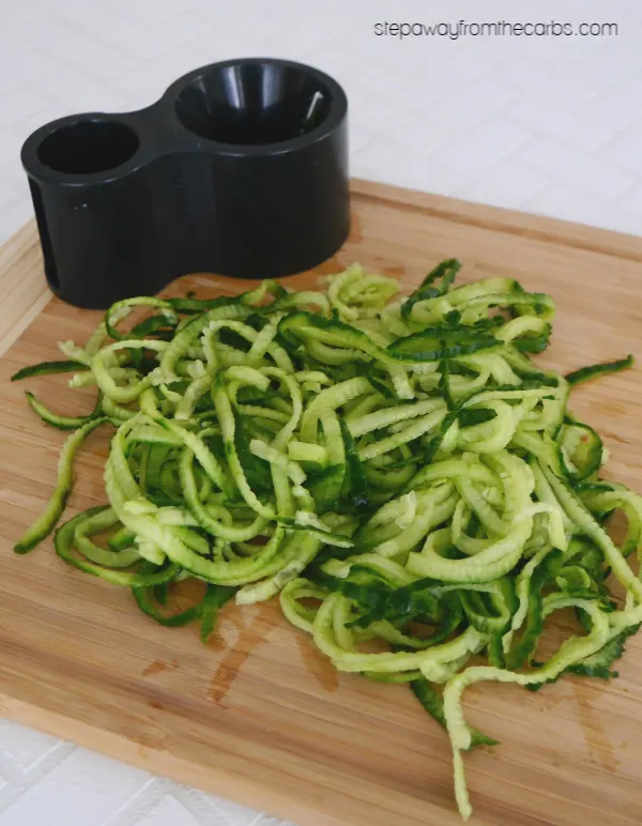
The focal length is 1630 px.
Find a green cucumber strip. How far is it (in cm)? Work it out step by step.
Location: (58, 490)
Edges: (27, 552), (92, 419)
Size in pixels = √((92 - 27)² + (552 - 419)²) = 148 px
Actual size ≈ 5.3 cm
Depth = focal length · actual size / size in pixels = 1630 · 5.3 / 148 = 58.4 cm
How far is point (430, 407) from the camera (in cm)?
58.1
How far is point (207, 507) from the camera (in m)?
0.565
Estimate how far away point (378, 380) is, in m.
0.590
